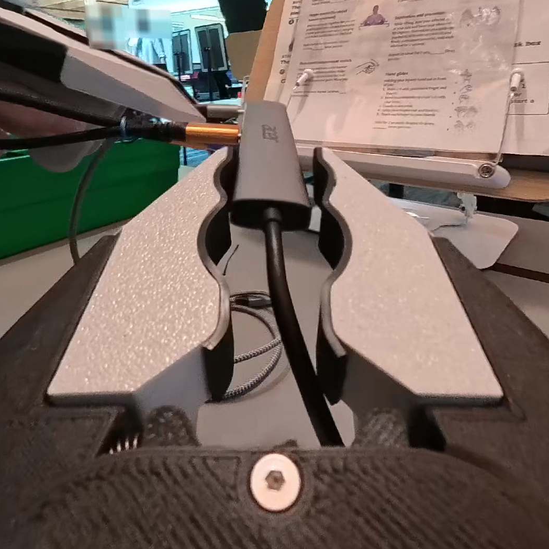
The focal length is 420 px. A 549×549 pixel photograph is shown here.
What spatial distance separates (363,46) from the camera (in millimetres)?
383

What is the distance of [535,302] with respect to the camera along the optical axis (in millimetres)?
344

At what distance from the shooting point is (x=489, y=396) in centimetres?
6.8

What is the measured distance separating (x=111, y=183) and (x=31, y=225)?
9.9 centimetres

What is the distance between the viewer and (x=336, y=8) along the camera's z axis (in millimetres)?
401

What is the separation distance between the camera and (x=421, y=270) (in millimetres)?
86

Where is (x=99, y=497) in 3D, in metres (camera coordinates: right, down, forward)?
(-0.020, 0.024, 0.055)

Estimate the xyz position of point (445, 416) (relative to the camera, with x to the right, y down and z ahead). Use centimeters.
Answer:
(2.5, 1.9, 6.6)

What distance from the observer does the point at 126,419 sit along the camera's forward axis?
0.07 m

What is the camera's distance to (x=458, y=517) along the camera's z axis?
5.3 centimetres

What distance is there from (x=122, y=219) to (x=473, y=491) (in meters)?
0.54

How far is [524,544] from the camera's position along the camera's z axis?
0.171 ft

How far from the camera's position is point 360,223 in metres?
0.10

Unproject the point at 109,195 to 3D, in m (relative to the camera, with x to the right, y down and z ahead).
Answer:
(-0.200, -0.102, 0.505)
